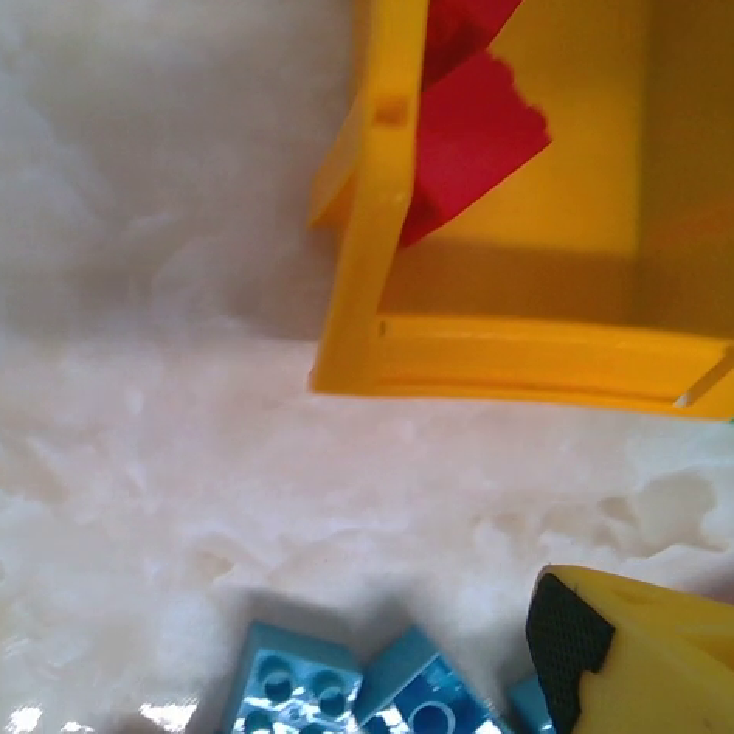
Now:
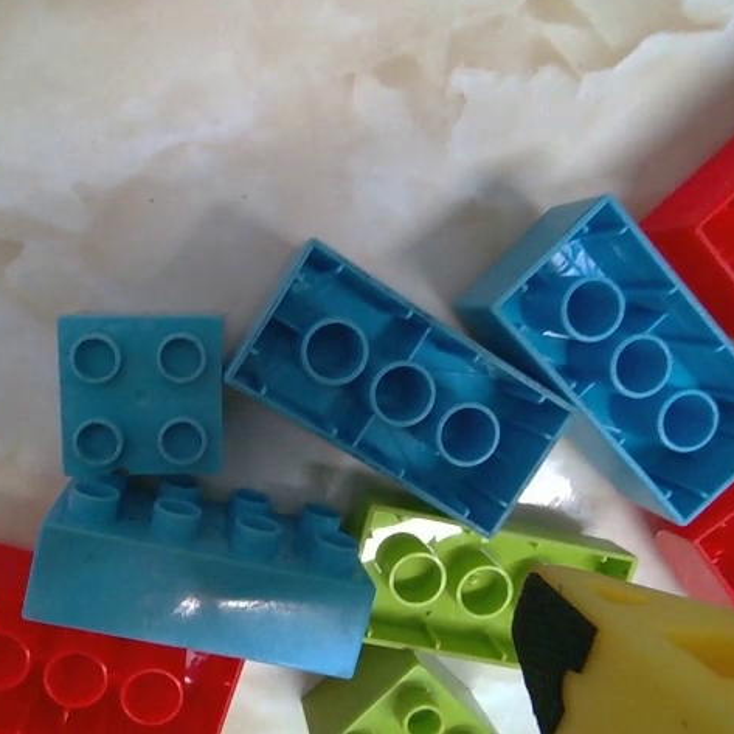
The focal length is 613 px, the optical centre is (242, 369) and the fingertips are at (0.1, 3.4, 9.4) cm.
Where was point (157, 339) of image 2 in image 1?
[317, 674]
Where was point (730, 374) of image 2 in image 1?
out of view
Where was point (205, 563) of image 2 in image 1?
out of view
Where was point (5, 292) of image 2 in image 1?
[208, 593]
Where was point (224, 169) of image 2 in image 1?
[379, 553]
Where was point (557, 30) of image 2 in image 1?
[617, 524]
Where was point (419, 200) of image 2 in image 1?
[500, 608]
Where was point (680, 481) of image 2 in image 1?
out of view
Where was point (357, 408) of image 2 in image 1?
out of view
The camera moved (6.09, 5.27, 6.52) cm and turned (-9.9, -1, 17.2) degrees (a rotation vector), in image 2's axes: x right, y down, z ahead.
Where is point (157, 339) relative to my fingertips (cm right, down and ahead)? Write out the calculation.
Match in image 1: (317, 674)
Lens distortion: small
Corrected for the turn = (317, 674) rotated by (9.9, 1, -17.2) degrees = (389, 519)
Shift in x = 389 − 157 = 232 px
Pixels from centre = 389 − 242 = 147 px
Depth = (focal length × move right − pixels from centre × move ahead) ÷ shift = (613 × 6.09 − 147 × 6.52) ÷ 232 = (3733.17 − 958.44) ÷ 232 = 2774.73 ÷ 232 = 12.0 cm
Right of the camera = (x − centre x) × depth ÷ focal length = (157 − 242) × 12.0 ÷ 613 = -1.7 cm
Down from the camera = (y − centre y) × depth ÷ focal length = (339 − 369) × 12.0 ÷ 613 = -0.6 cm
Offset = (right, down, depth) − fingertips = (-1.7, -0.6, 12.0) − (0.1, 3.4, 9.4) = (-1.8, -4.0, 2.6) cm
Between the fingers? no
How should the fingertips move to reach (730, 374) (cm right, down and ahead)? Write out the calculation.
Match in image 1: out of view, so can't triangulate
Depth ≈ 12.4 cm
Right of the camera = (x − centre x) × depth ÷ focal length = (730 − 242) × 12.4 ÷ 613 = 9.9 cm
Down from the camera = (y − centre y) × depth ÷ focal length = (374 − 369) × 12.4 ÷ 613 = 0.1 cm
Offset = (right, down, depth) − fingertips = (9.9, 0.1, 12.4) − (0.1, 3.4, 9.4) = (9.8, -3.3, 3.0) cm
Between the fingers? no
